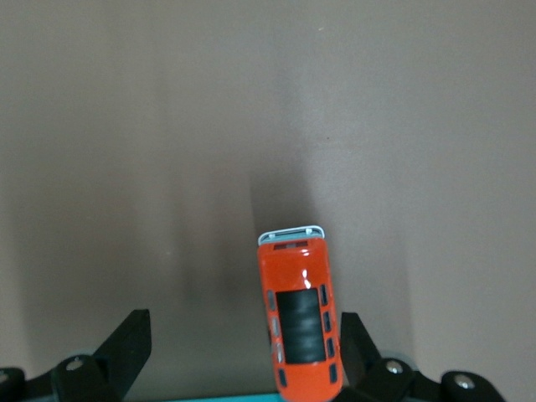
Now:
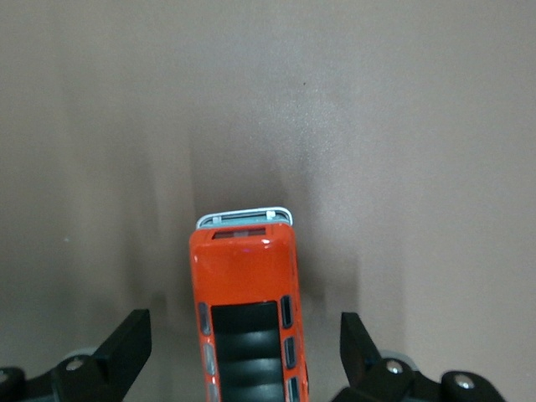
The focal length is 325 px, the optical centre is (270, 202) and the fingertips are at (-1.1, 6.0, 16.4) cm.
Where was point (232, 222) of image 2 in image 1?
[283, 237]
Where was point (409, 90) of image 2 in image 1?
[404, 138]
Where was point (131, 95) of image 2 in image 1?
[205, 153]
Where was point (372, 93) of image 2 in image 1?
[377, 141]
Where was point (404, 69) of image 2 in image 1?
[399, 123]
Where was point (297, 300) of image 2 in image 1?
[330, 287]
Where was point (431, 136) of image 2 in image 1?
[423, 169]
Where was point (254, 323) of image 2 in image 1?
[303, 302]
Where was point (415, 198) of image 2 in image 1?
[413, 214]
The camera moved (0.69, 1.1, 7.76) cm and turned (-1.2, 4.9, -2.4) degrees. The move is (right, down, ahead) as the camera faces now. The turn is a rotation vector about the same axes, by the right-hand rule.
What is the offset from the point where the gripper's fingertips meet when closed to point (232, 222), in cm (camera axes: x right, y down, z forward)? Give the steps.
Same point in image 1: (283, 237)
Lens distortion: small
Corrected for the turn = (283, 237) rotated by (1.2, -4.9, 2.4) degrees = (254, 230)
Parallax in x = 254 − 232 = 22 px
Pixels from centre = 254 − 270 = -16 px
Depth = (focal length × move right − pixels from centre × move ahead) / parallax = (325 × 0.69 − (-16) × 7.76) / 22 = (224.25 − (-124.16)) / 22 = 348.41 / 22 = 15.8 cm
Right of the camera = (x − centre x) × depth / focal length = (232 − 270) × 15.8 / 325 = -1.8 cm
Down from the camera = (y − centre y) × depth / focal length = (222 − 202) × 15.8 / 325 = 1.0 cm
Offset = (right, down, depth) − fingertips = (-1.8, 1.0, 15.8) − (-1.1, 6.0, 16.4) = (-0.7, -5.0, -0.6) cm
Between the fingers? no
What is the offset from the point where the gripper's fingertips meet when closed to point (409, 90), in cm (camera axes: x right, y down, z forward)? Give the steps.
Same point in image 1: (404, 138)
Lens distortion: small
Corrected for the turn = (404, 138) rotated by (1.2, -4.9, 2.4) degrees = (376, 138)
Parallax in y = 138 − 90 = 48 px
Pixels from centre = 138 − 202 = -64 px
Depth = (focal length × move down − pixels from centre × move ahead) / parallax = (325 × 1.1 − (-64) × 7.76) / 48 = (357.5 − (-496.64)) / 48 = 854.14 / 48 = 17.8 cm
Right of the camera = (x − centre x) × depth / focal length = (409 − 270) × 17.8 / 325 = 7.6 cm
Down from the camera = (y − centre y) × depth / focal length = (90 − 202) × 17.8 / 325 = -6.1 cm
Offset = (right, down, depth) − fingertips = (7.6, -6.1, 17.8) − (-1.1, 6.0, 16.4) = (8.7, -12.1, 1.4) cm
Between the fingers? no
